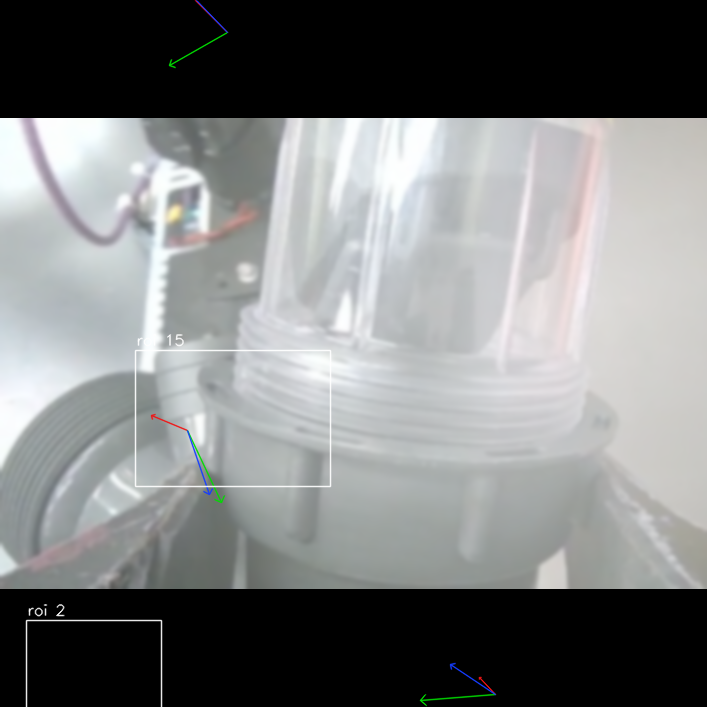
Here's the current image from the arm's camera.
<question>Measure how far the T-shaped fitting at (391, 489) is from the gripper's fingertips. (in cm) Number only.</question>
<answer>4</answer>
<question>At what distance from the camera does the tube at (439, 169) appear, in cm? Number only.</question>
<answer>10</answer>
